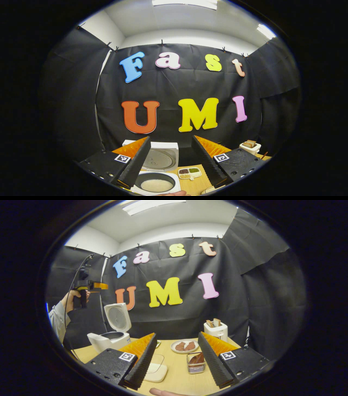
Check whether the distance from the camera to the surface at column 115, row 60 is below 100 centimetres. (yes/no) Yes.
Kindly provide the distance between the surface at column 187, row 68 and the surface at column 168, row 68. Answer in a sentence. The real-world distance between the surface at column 187, row 68 and the surface at column 168, row 68 is approximately 15 centimetres.
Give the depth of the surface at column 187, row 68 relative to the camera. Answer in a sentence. Relative to the camera, the surface at column 187, row 68 sits at a depth of 67 centimetres.
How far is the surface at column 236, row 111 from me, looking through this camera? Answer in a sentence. In camera coordinates, the surface at column 236, row 111 has a depth of 63 centimetres.
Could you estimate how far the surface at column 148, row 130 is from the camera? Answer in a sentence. The camera is separated from the surface at column 148, row 130 by 59 centimetres.
